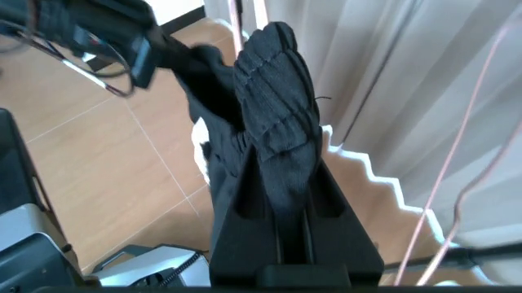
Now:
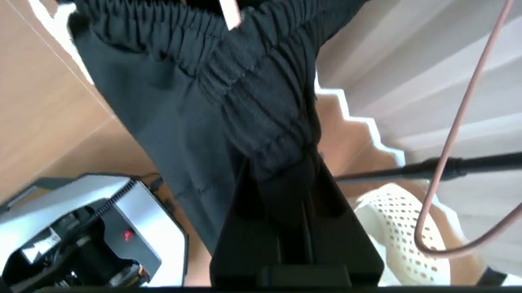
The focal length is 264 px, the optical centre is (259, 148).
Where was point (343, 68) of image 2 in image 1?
[392, 160]
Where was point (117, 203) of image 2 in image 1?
[181, 274]
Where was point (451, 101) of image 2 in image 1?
[509, 194]
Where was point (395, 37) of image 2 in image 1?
[436, 134]
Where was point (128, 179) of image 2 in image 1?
[193, 253]
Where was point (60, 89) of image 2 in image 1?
[152, 174]
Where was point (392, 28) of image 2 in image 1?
[431, 126]
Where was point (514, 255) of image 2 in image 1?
out of view
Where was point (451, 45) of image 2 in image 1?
[491, 141]
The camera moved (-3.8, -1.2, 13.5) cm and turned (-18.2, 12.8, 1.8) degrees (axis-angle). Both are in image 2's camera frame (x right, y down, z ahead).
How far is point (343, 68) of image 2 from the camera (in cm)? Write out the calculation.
Match in image 1: (392, 160)
Lens distortion: small
With the camera's turn undone = (392, 160) rotated by (18.2, -12.8, -1.8) degrees = (327, 73)
Parallax in x = 327 - 343 = -16 px
Pixels from centre = 327 - 259 = 68 px
Depth = (focal length * move right - pixels from centre * move ahead) / parallax = (264 * (-3.8) - 68 * 13.5) / (-16) = (-1003.2 - 918) / (-16) = -1921.2 / (-16) = 120.1 cm
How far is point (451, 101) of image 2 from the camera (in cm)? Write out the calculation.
Match in image 1: (509, 194)
Lens distortion: too large to triangulate
Depth by eye ≈ 88.8 cm
